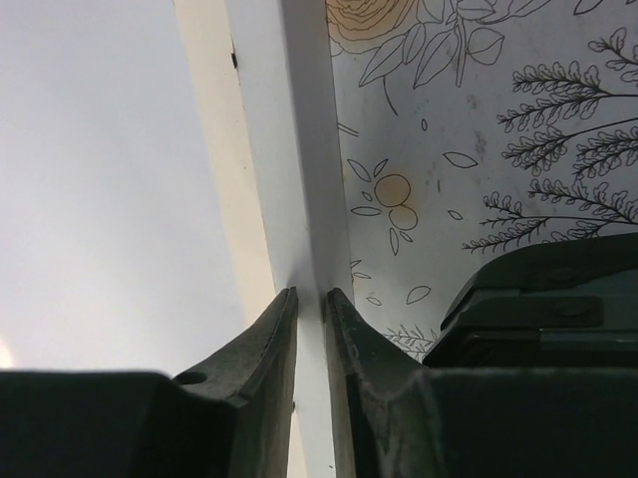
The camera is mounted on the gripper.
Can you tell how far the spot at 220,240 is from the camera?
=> 19.5 cm
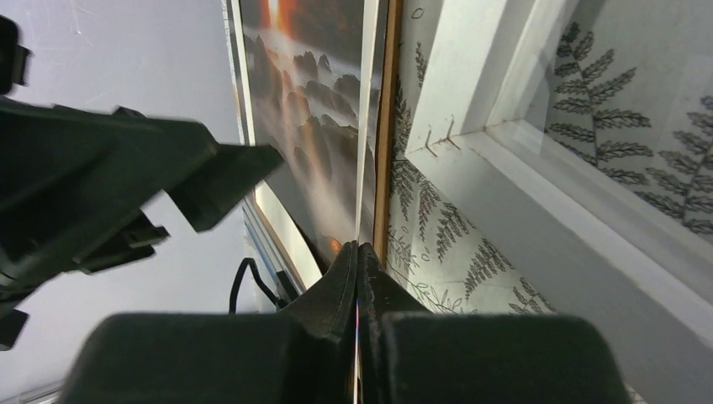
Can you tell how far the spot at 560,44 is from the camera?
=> 8.6 cm
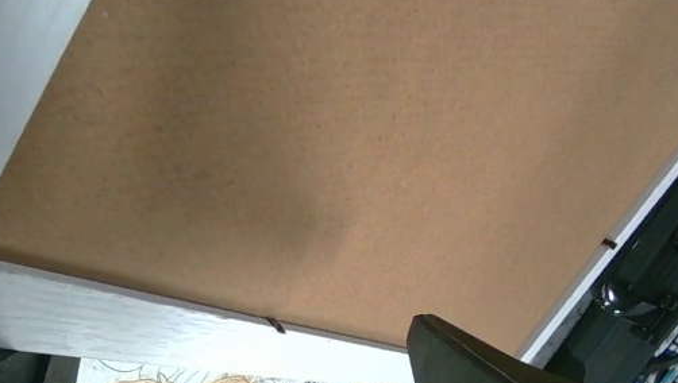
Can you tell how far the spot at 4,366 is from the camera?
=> 9.5 cm
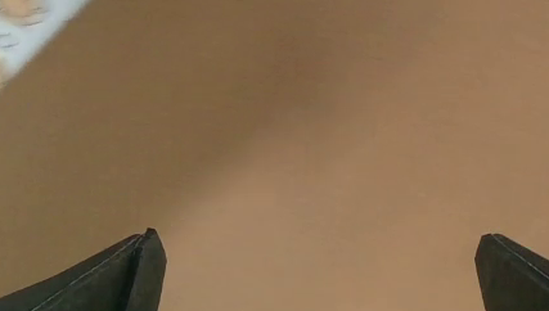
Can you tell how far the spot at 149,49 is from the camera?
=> 24.3 cm
